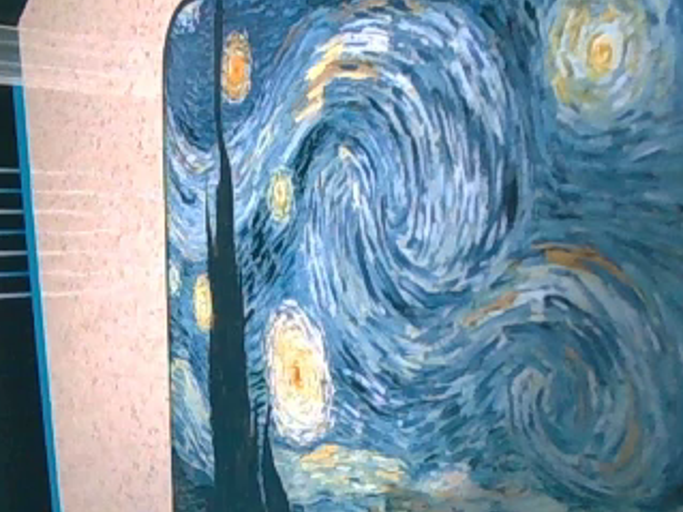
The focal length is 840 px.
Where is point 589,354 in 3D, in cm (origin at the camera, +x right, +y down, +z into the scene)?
(2.4, 1.0, 7.9)

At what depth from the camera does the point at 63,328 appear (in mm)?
609

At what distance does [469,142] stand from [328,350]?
0.042 m

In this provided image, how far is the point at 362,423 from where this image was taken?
114 millimetres

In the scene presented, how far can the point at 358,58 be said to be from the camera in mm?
112

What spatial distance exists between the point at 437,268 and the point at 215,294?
0.071 metres

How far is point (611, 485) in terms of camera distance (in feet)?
0.252

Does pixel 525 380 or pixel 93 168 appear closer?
pixel 525 380

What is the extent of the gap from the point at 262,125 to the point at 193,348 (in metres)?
0.054

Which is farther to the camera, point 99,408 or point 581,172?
point 99,408

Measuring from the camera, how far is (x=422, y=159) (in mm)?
101

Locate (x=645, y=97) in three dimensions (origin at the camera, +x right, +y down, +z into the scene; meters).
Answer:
(0.026, -0.014, 0.072)

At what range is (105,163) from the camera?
0.501 m

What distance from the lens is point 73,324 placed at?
0.583 meters

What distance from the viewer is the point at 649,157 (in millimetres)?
72

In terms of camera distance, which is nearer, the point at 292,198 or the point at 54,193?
the point at 292,198

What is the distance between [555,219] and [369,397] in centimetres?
4.2
